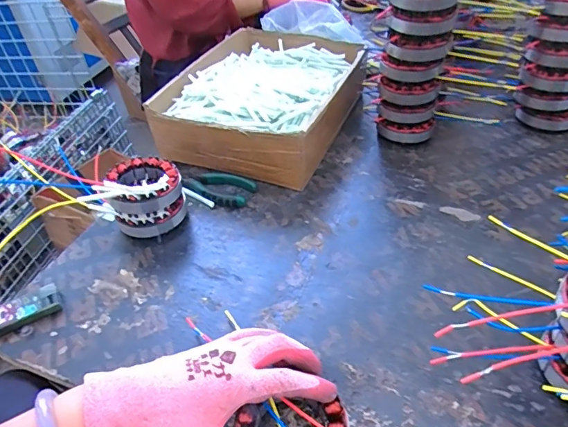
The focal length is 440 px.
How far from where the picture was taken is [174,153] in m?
0.647

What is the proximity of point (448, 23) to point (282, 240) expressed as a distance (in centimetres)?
34.1

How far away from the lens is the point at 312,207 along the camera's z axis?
56.5cm

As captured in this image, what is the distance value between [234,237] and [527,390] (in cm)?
33.3

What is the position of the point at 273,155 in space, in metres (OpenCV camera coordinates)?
(-0.013, -0.073, 0.553)

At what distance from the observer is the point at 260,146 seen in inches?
21.79

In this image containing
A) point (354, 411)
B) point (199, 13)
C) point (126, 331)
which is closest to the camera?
point (354, 411)

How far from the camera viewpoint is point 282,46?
0.779 m

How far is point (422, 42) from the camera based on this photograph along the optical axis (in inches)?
22.06

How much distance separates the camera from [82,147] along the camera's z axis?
1.256 m

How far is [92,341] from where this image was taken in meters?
0.434

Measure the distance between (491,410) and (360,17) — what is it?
35.94 inches

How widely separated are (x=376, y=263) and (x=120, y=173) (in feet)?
1.053

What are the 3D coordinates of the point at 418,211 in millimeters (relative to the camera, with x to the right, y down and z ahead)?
(169, -3, 551)

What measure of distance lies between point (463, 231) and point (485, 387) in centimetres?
19.5

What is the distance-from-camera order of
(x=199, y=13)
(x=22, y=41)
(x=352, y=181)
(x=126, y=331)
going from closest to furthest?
1. (x=126, y=331)
2. (x=352, y=181)
3. (x=199, y=13)
4. (x=22, y=41)

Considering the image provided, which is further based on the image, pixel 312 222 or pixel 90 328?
pixel 312 222

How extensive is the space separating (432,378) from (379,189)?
0.267 m

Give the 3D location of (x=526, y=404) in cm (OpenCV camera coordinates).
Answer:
(20.2, 15.9, 36.4)

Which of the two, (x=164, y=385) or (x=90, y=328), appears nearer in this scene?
(x=164, y=385)

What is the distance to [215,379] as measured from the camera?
1.024ft

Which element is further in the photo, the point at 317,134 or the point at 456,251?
the point at 317,134

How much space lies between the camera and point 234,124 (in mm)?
572
